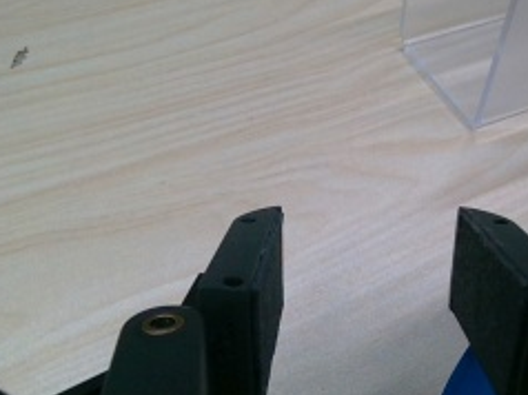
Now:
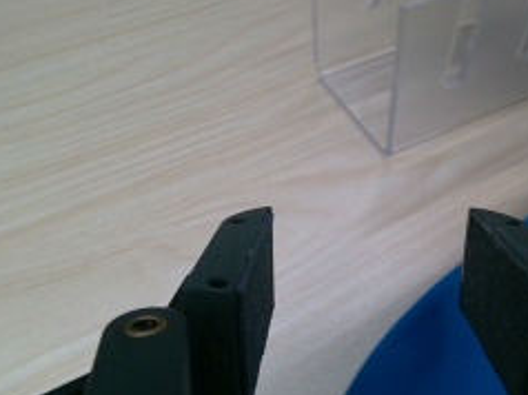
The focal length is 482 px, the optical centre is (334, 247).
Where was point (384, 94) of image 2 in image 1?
[471, 66]
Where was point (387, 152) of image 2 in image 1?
[472, 124]
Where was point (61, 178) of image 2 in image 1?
[141, 127]
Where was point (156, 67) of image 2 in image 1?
[235, 25]
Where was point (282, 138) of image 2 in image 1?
[365, 104]
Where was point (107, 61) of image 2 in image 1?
[186, 16]
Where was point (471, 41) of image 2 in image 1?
out of view
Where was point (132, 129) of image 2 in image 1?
[211, 85]
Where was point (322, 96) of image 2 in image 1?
[405, 65]
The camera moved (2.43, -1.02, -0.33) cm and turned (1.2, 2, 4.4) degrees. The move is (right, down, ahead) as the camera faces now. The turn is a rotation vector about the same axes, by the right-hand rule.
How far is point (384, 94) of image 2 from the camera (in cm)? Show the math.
Same point in image 1: (471, 66)
Lens distortion: small
Without the rotation = (471, 66) rotated by (-1.2, -2, -4.4) degrees = (438, 70)
Parallax in x = 438 - 384 = 54 px
Pixels from centre = 438 - 334 = 104 px
Depth = (focal length × move right - pixels from centre × move ahead) / parallax = (482 × 2.43 - 104 × (-0.33)) / 54 = (1171.26 - (-34.32)) / 54 = 1205.58 / 54 = 22.3 cm
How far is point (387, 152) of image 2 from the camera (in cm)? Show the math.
Same point in image 1: (472, 124)
Lens distortion: small
Without the rotation = (472, 124) rotated by (-1.2, -2, -4.4) degrees = (444, 126)
Parallax in x = 444 - 387 = 57 px
Pixels from centre = 444 - 334 = 110 px
Depth = (focal length × move right - pixels from centre × move ahead) / parallax = (482 × 2.43 - 110 × (-0.33)) / 57 = (1171.26 - (-36.3)) / 57 = 1207.56 / 57 = 21.2 cm
